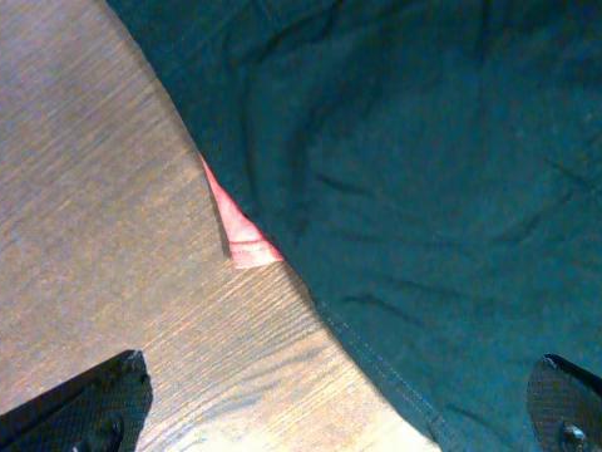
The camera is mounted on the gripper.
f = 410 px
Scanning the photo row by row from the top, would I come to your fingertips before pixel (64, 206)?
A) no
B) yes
A
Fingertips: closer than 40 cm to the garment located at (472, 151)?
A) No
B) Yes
B
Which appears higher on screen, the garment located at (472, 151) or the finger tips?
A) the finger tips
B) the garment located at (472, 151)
B
